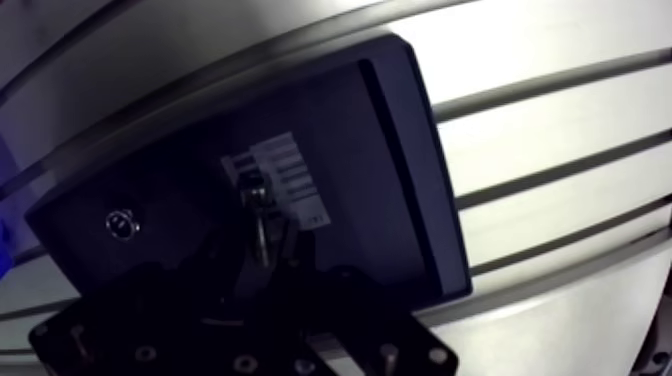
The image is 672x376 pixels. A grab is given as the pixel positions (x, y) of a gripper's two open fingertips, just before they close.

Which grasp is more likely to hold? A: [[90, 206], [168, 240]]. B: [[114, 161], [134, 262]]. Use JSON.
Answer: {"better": "A", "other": "blocked"}

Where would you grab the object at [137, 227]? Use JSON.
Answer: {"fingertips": [[101, 191], [155, 241]]}

